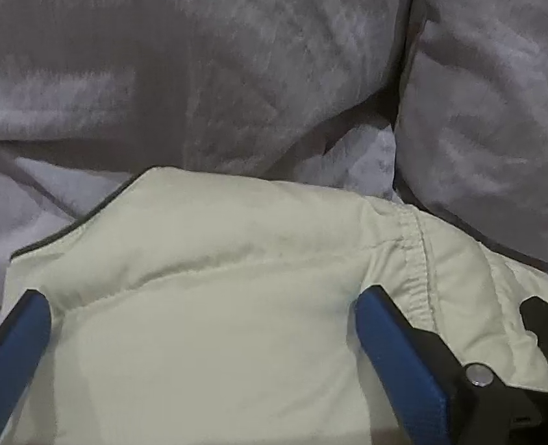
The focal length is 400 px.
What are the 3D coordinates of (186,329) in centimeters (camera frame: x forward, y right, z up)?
(11.1, -2.5, -3.1)

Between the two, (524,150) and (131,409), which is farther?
(524,150)

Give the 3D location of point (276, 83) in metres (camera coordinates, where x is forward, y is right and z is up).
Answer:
(0.178, 0.003, 0.064)

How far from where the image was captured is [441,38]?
0.214 m

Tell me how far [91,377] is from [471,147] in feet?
0.788

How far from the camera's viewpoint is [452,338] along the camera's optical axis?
122mm

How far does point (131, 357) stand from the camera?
10.5cm

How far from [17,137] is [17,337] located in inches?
4.73

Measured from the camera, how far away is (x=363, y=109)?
0.256 metres

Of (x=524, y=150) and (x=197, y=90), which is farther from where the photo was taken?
(x=524, y=150)

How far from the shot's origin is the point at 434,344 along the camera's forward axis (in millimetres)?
91

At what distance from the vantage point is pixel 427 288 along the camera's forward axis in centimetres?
12.9

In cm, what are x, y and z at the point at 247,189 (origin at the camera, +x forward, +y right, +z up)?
(13.1, -0.9, 1.1)

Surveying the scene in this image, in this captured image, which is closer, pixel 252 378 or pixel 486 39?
pixel 252 378

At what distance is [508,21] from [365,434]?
0.728 feet

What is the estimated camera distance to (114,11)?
0.433 feet

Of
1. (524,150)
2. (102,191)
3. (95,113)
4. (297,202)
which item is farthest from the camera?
(524,150)

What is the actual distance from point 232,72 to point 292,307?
0.343 feet

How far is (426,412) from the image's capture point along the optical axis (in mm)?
78

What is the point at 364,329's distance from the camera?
113 mm

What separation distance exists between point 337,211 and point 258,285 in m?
0.036

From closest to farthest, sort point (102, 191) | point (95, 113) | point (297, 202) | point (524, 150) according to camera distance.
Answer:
point (297, 202), point (95, 113), point (102, 191), point (524, 150)

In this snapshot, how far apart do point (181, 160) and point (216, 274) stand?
9.2cm
